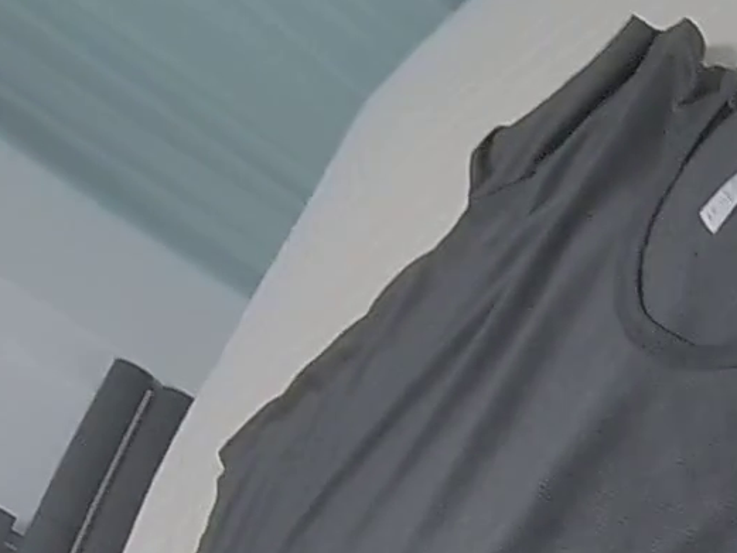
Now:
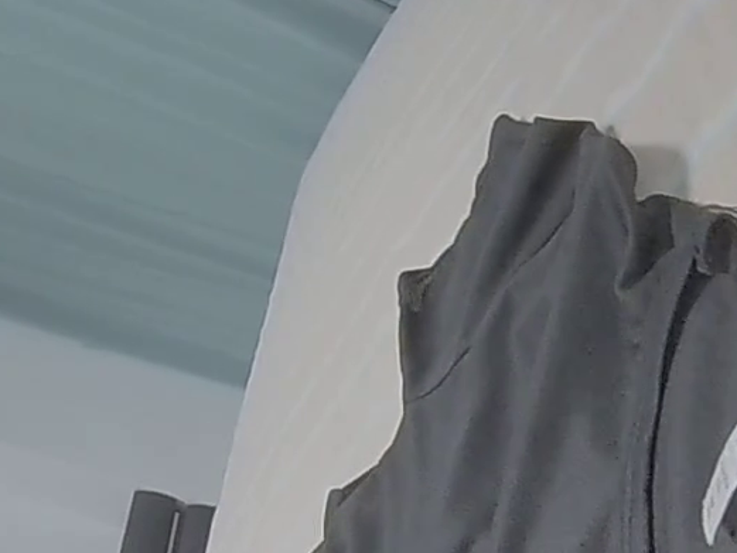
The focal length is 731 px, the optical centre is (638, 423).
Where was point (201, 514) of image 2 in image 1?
[174, 393]
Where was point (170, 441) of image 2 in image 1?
[163, 325]
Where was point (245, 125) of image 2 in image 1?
[325, 42]
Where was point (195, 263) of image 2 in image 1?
[238, 160]
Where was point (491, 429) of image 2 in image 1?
[538, 286]
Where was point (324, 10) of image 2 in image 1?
out of view
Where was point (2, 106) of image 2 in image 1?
out of view
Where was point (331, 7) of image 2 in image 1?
out of view
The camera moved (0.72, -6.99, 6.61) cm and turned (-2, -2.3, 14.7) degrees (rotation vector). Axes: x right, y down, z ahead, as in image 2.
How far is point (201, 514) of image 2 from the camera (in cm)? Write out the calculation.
Same point in image 1: (174, 393)
Lens distortion: too large to triangulate
Depth by eye ~ 222.4 cm
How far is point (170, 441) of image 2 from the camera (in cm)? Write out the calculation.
Same point in image 1: (163, 325)
Lens distortion: too large to triangulate
Depth by eye ~ 227.0 cm
